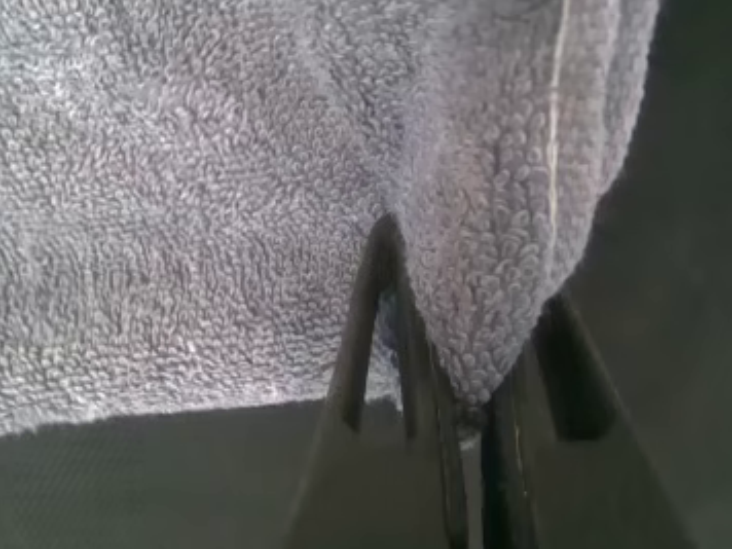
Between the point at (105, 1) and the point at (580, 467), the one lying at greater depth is the point at (105, 1).
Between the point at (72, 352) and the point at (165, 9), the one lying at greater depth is the point at (72, 352).
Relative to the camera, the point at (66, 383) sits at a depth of 6.1 inches.
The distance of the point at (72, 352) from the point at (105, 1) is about 3.0 inches.
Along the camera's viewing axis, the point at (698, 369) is 6.9 inches out.
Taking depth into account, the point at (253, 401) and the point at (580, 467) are 3.8 inches apart.
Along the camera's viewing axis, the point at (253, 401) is 6.4 inches out.
